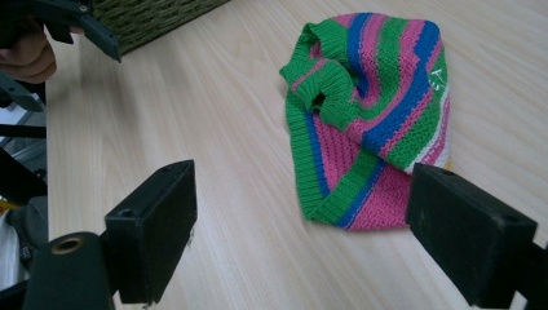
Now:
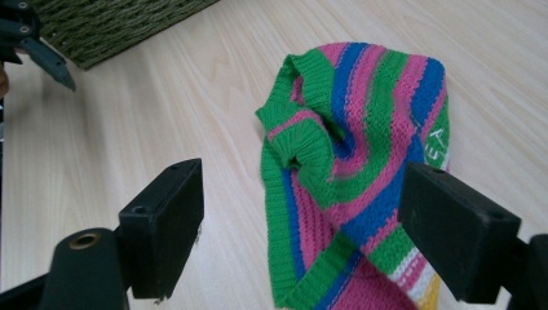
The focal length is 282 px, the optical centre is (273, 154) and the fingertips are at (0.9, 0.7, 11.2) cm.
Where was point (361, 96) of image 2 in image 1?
[372, 41]
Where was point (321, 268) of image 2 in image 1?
[345, 185]
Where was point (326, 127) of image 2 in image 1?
[344, 67]
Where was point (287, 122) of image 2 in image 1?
[309, 71]
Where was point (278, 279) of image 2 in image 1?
[306, 200]
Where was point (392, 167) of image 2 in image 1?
[402, 89]
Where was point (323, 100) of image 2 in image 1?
[340, 49]
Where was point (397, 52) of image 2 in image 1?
[398, 18]
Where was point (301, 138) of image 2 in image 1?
[324, 74]
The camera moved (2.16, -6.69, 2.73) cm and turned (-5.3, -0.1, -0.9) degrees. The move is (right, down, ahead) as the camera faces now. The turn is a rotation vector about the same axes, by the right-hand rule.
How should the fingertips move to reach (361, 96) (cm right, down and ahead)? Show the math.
Match in image 1: (372, 41)
Lens distortion: small
With the camera's turn undone = (372, 41) rotated by (5.3, 0.1, 0.9) degrees = (379, 11)
Shift in y = 11 - 96 = -85 px
Pixels from centre = 11 - 154 = -143 px
Depth = (focal length * move down - pixels from centre * move ahead) / shift = (282 * (-6.69) - (-143) * 2.73) / (-85) = (-1886.58 - (-390.39)) / (-85) = -1496.19 / (-85) = 17.6 cm
Right of the camera = (x - centre x) * depth / focal length = (361 - 273) * 17.6 / 282 = 5.5 cm
Down from the camera = (y - centre y) * depth / focal length = (96 - 154) * 17.6 / 282 = -3.6 cm
From the fingertips = (right, down, depth) - fingertips = (5.5, -3.6, 17.6) - (0.9, 0.7, 11.2) = (4.6, -4.3, 6.4) cm
Between the fingers? no
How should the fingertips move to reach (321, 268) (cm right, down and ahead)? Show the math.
Match in image 1: (345, 185)
Lens distortion: small
With the camera's turn undone = (345, 185) rotated by (5.3, 0.1, 0.9) degrees = (345, 160)
Shift in y = 160 - 268 = -108 px
Pixels from centre = 160 - 154 = 6 px
Depth = (focal length * move down - pixels from centre * move ahead) / shift = (282 * (-6.69) - 6 * 2.73) / (-108) = (-1886.58 - 16.38) / (-108) = -1902.96 / (-108) = 17.6 cm
Right of the camera = (x - centre x) * depth / focal length = (321 - 273) * 17.6 / 282 = 3.0 cm
Down from the camera = (y - centre y) * depth / focal length = (268 - 154) * 17.6 / 282 = 7.1 cm
From the fingertips = (right, down, depth) - fingertips = (3.0, 7.1, 17.6) - (0.9, 0.7, 11.2) = (2.1, 6.4, 6.4) cm
Between the fingers? no
